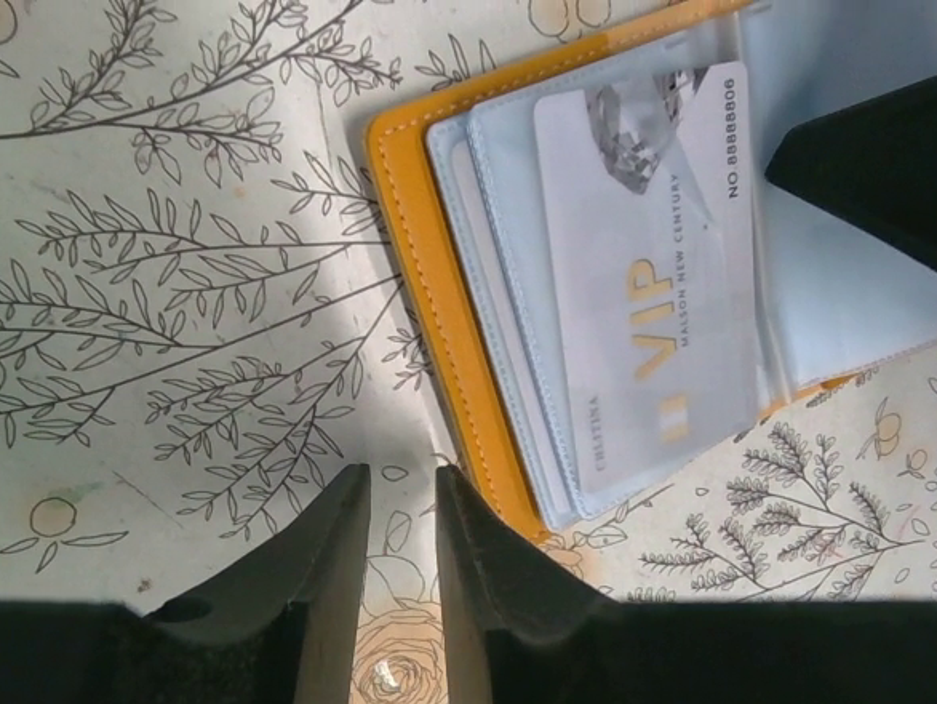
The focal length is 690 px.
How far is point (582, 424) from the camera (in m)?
0.156
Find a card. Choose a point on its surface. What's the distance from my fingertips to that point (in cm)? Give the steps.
Where the fingertips would meet: at (401, 478), depth ≈ 14.9 cm
Card: at (645, 148), depth ≈ 14.2 cm
Ahead = object depth - fingertip depth = 14.2 - 14.9 = -0.7 cm
Right of the fingertips ≈ 5.1 cm
Down from the fingertips ≈ -6.9 cm
Distance = sqrt(ahead^2 + right^2 + down^2) = sqrt((-0.7)^2 + 5.1^2 + (-6.9)^2) = 8.6 cm
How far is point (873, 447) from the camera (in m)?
0.205
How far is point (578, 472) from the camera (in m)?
0.160
